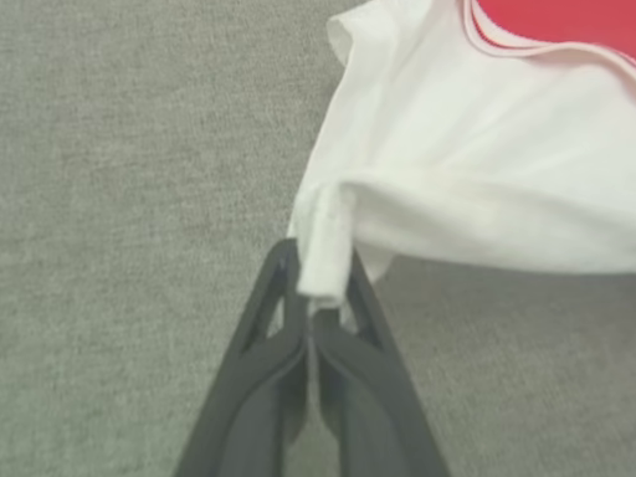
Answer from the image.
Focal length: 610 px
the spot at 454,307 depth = 0.156m.
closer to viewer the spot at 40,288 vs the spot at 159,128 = The spot at 40,288.
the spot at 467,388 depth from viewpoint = 0.145m.
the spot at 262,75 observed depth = 0.204m.
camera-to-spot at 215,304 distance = 0.154m.
